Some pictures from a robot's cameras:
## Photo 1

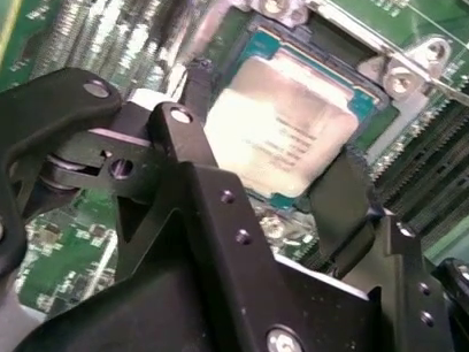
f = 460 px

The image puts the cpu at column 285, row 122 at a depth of 14 centimetres.
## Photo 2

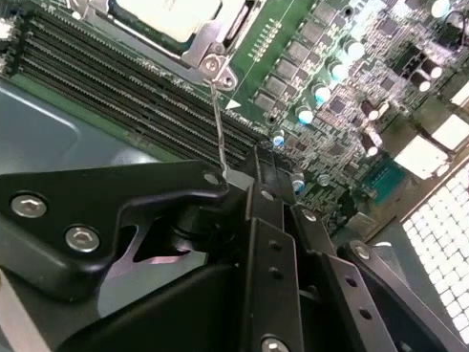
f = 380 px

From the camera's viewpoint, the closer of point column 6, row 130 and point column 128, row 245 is point column 128, row 245.
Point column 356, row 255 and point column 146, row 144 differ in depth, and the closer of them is point column 356, row 255.
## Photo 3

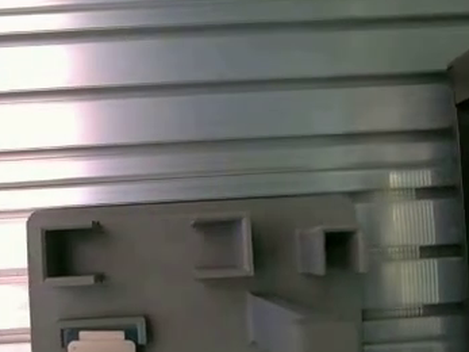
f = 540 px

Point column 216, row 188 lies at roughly 37 centimetres from the camera.
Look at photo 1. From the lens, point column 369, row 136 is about 15 centimetres away.
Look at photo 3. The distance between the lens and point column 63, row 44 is 36 centimetres.
